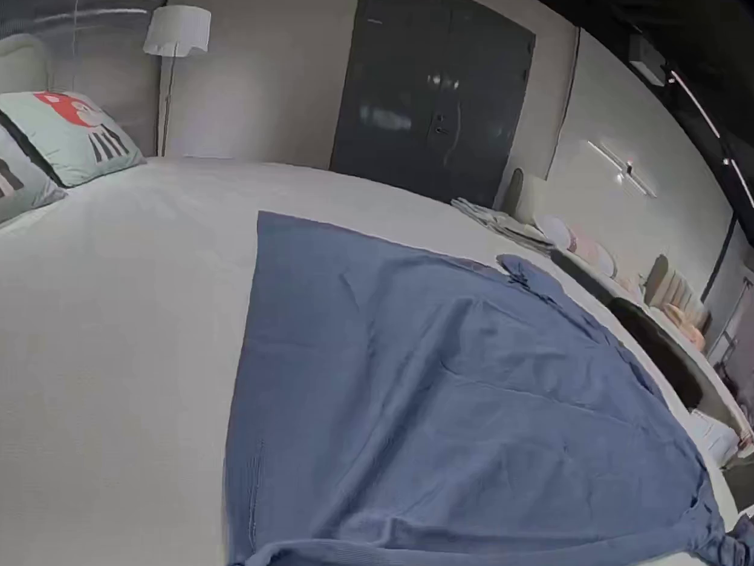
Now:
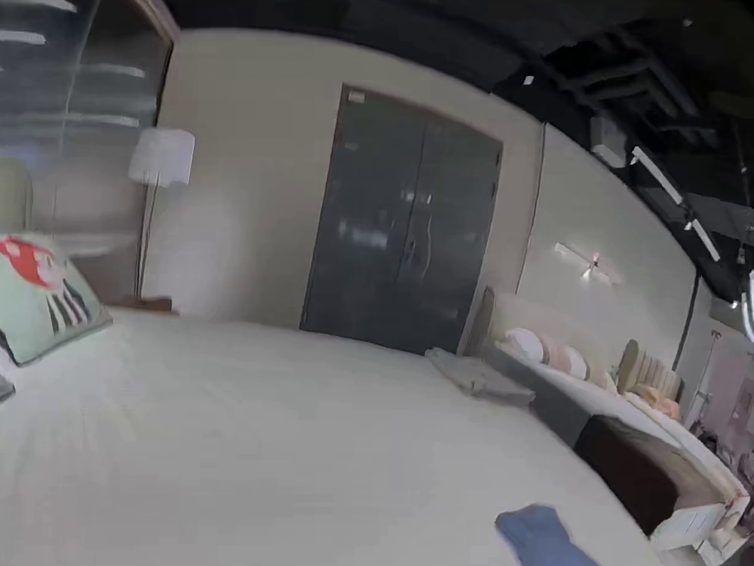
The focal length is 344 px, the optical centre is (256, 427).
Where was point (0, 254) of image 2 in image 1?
[41, 102]
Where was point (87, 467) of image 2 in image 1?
[153, 211]
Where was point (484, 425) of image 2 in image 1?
[507, 247]
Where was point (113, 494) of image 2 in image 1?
[181, 219]
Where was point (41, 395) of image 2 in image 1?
[95, 193]
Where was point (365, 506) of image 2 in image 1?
[403, 244]
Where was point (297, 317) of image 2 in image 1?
hidden
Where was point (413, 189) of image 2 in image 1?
[440, 73]
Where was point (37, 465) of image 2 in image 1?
[105, 215]
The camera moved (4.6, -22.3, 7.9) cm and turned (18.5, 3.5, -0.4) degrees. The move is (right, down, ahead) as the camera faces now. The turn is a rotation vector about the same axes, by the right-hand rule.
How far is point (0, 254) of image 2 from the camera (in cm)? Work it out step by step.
Same point in image 1: (41, 102)
Lens distortion: too large to triangulate
Depth ~ 63.1 cm
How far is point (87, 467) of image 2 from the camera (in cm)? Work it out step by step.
Same point in image 1: (153, 211)
Lens distortion: too large to triangulate
Depth ~ 42.5 cm
